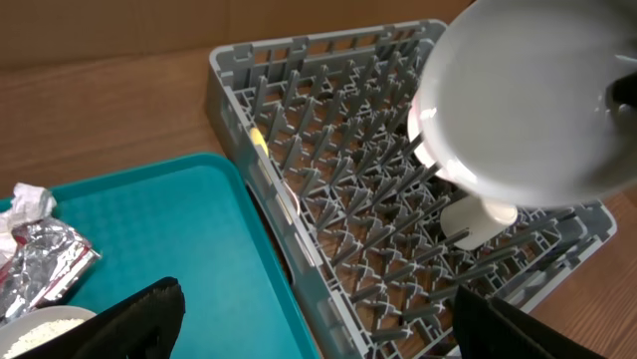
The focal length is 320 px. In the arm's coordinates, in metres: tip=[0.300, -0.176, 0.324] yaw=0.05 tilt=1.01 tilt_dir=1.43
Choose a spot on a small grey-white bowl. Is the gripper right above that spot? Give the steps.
Small grey-white bowl: pixel (63, 312)
Spot straight below the gripper: (232, 348)
Error right in the image ≈ -0.171 m
Error up in the image ≈ 0.027 m
Image right, in the arm's axes = (cos(yaw), sin(yaw)) = (cos(0.05), sin(0.05)) = (0.999, 0.050)
Image up, in the arm's axes = (-sin(yaw), cos(yaw)) = (-0.050, 0.999)
Move = error right · image right + error up · image up = -0.171 · (0.999, 0.050) + 0.027 · (-0.050, 0.999) = (-0.172, 0.018) m
Goal = tip + move = (0.300, -0.176) + (-0.172, 0.018) = (0.128, -0.158) m
Distance to move = √((-0.172)² + 0.018²) = 0.173 m
Lined up (within 0.02 m)? 0.173 ≥ 0.02, so no
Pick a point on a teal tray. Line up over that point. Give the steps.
Teal tray: pixel (164, 214)
Spot straight below the gripper: (232, 348)
Error right in the image ≈ -0.107 m
Error up in the image ≈ 0.152 m
Image right, in the arm's axes = (cos(yaw), sin(yaw)) = (cos(0.05), sin(0.05)) = (0.999, 0.050)
Image up, in the arm's axes = (-sin(yaw), cos(yaw)) = (-0.050, 0.999)
Move = error right · image right + error up · image up = -0.107 · (0.999, 0.050) + 0.152 · (-0.050, 0.999) = (-0.114, 0.146) m
Goal = tip + move = (0.300, -0.176) + (-0.114, 0.146) = (0.186, -0.030) m
Distance to move = √((-0.114)² + 0.146²) = 0.185 m
Lined up before the move (within 0.02 m)? 0.185 ≥ 0.02, so no
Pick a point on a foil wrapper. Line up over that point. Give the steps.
Foil wrapper: pixel (52, 259)
Spot straight below the gripper: (232, 348)
Error right in the image ≈ -0.192 m
Error up in the image ≈ 0.074 m
Image right, in the arm's axes = (cos(yaw), sin(yaw)) = (cos(0.05), sin(0.05)) = (0.999, 0.050)
Image up, in the arm's axes = (-sin(yaw), cos(yaw)) = (-0.050, 0.999)
Move = error right · image right + error up · image up = -0.192 · (0.999, 0.050) + 0.074 · (-0.050, 0.999) = (-0.196, 0.064) m
Goal = tip + move = (0.300, -0.176) + (-0.196, 0.064) = (0.104, -0.112) m
Distance to move = √((-0.196)² + 0.064²) = 0.206 m
Lined up before the move (within 0.02 m)? 0.206 ≥ 0.02, so no
